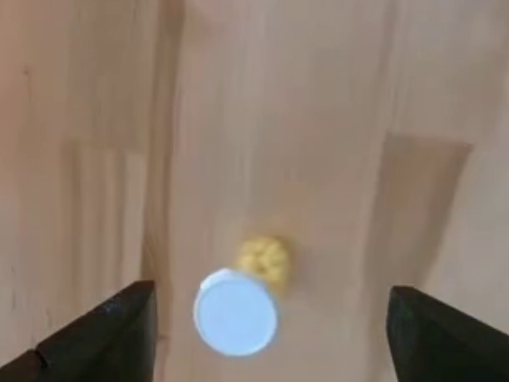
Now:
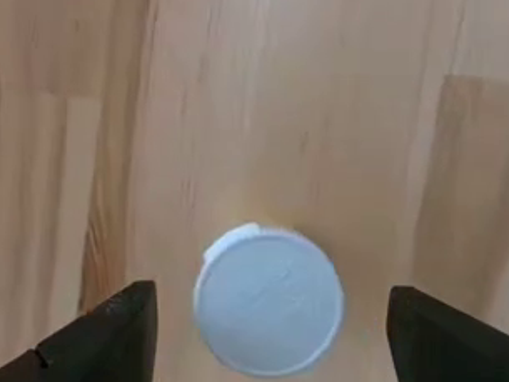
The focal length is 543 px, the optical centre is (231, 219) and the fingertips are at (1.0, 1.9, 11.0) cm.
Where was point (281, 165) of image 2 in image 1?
[270, 200]
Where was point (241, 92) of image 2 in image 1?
[241, 149]
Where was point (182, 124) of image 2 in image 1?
[202, 171]
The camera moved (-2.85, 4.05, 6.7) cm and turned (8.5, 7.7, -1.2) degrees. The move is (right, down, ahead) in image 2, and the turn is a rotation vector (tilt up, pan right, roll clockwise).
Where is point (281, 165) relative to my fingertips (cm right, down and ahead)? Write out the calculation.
In image 1: (270, 200)
Lens distortion: small
With the camera's turn undone = (270, 200) rotated by (-8.5, -7.7, 1.2) degrees = (196, 281)
Parallax in y = 281 − 165 = 116 px
Pixels from centre = 281 − 219 = 62 px
Depth = (focal length × move down − pixels from centre × move ahead) ÷ parallax = (543 × 4.05 − 62 × 6.7) ÷ 116 = (2199.15 − 415.4) ÷ 116 = 1783.75 ÷ 116 = 15.4 cm
Right of the camera = (x − centre x) × depth ÷ focal length = (281 − 231) × 15.4 ÷ 543 = 1.4 cm
Down from the camera = (y − centre y) × depth ÷ focal length = (165 − 219) × 15.4 ÷ 543 = -1.5 cm
Offset = (right, down, depth) − fingertips = (1.4, -1.5, 15.4) − (1.0, 1.9, 11.0) = (0.4, -3.4, 4.4) cm
Between the fingers? no
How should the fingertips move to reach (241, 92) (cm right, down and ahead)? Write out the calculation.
In image 1: (241, 149)
Lens distortion: small
With the camera's turn undone = (241, 149) rotated by (-8.5, -7.7, 1.2) degrees = (168, 229)
Parallax in y = 229 − 92 = 137 px
Pixels from centre = 229 − 219 = 10 px
Depth = (focal length × move down − pixels from centre × move ahead) ÷ parallax = (543 × 4.05 − 10 × 6.7) ÷ 137 = (2199.15 − 67) ÷ 137 = 2132.15 ÷ 137 = 15.6 cm
Right of the camera = (x − centre x) × depth ÷ focal length = (241 − 231) × 15.6 ÷ 543 = 0.3 cm
Down from the camera = (y − centre y) × depth ÷ focal length = (92 − 219) × 15.6 ÷ 543 = -3.6 cm
Offset = (right, down, depth) − fingertips = (0.3, -3.6, 15.6) − (1.0, 1.9, 11.0) = (-0.7, -5.5, 4.6) cm
Between the fingers? no
